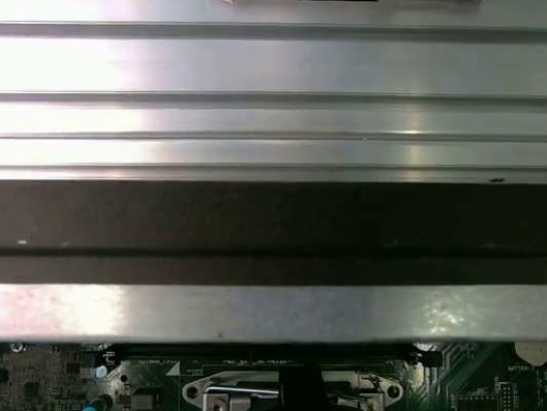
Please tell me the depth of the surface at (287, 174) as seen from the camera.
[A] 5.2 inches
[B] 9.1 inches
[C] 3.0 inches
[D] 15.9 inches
[B] 9.1 inches
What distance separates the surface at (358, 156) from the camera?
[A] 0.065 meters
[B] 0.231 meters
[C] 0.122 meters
[B] 0.231 meters
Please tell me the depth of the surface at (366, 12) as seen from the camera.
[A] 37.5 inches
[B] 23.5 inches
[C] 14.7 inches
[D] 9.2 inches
[D] 9.2 inches
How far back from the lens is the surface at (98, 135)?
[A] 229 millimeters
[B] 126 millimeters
[A] 229 millimeters
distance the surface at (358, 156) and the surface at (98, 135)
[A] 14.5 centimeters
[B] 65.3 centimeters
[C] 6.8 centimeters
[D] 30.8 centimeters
[A] 14.5 centimeters
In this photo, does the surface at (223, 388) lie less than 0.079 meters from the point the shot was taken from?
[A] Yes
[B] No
[B] No
